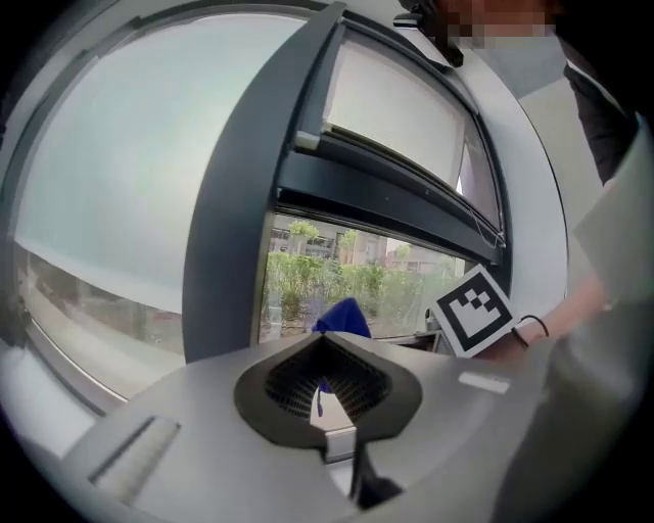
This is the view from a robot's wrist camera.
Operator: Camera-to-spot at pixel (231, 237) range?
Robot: about 14 cm
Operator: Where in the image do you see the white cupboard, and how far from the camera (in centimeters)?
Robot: no white cupboard in view
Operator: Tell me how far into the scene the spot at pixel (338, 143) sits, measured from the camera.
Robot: about 20 cm
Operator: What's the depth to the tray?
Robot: tray not visible
